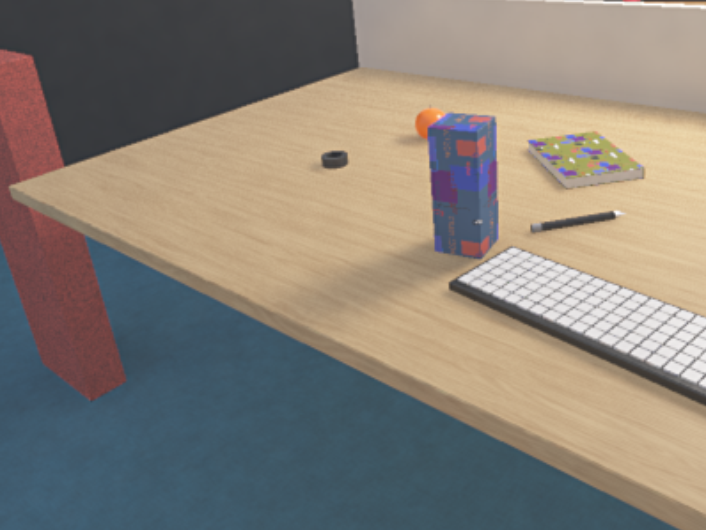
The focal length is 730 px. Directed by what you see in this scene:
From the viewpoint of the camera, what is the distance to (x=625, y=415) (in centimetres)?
70.9

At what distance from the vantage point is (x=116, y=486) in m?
1.844

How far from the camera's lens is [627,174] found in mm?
1189

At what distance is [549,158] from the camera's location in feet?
4.142

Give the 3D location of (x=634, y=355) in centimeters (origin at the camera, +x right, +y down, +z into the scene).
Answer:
(29.8, 9.6, 76.1)

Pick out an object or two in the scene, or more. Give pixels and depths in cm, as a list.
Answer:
- book [584,160]: 123.8 cm
- box [463,183]: 96.6 cm
- marker [575,220]: 106.1 cm
- keyboard [619,325]: 81.0 cm

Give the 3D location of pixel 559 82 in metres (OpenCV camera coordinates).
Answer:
(0.485, -0.428, 1.655)

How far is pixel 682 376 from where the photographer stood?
0.724 meters

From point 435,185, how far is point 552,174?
1.147ft

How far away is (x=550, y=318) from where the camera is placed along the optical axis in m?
0.838

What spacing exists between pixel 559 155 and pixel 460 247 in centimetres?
37.6

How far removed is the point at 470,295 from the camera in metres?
0.917

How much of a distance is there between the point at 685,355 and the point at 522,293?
20.7 cm

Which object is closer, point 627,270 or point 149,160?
point 627,270

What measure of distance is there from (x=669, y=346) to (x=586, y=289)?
138 mm

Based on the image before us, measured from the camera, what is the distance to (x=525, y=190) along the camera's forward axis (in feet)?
3.939
